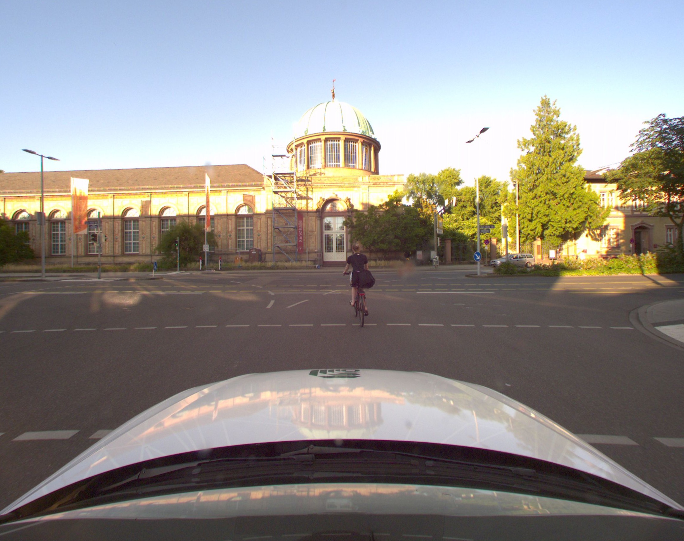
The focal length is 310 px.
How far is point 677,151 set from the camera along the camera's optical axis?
20233 millimetres

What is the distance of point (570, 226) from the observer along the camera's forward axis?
35.7 meters

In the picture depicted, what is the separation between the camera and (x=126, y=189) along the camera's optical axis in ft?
122

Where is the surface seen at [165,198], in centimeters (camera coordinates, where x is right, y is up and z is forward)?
(-2205, 878, 3690)

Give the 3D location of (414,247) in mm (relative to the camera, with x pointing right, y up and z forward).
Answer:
(7624, 2481, 33151)

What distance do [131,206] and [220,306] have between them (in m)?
36.7

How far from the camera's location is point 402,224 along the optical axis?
102 ft

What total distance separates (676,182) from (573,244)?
2321 cm

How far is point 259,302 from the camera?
10276 mm

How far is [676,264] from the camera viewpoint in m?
20.0

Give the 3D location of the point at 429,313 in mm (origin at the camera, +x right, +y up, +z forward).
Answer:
(2231, -1089, 8124)

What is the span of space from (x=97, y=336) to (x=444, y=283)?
1411 cm

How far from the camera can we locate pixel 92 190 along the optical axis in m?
37.2

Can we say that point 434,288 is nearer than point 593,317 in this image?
No

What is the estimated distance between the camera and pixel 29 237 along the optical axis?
123 feet

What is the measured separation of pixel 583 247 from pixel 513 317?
39.4 meters

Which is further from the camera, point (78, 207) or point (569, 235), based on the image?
point (569, 235)

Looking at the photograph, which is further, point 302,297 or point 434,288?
point 434,288

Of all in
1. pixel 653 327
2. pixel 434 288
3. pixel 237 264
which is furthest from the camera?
pixel 237 264

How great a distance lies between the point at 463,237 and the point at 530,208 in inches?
301

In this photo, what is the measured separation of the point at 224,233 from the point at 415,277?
26090 mm

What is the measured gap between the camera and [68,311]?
9168 millimetres

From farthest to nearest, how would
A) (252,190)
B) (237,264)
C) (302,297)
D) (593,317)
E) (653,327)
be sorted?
(252,190), (237,264), (302,297), (593,317), (653,327)
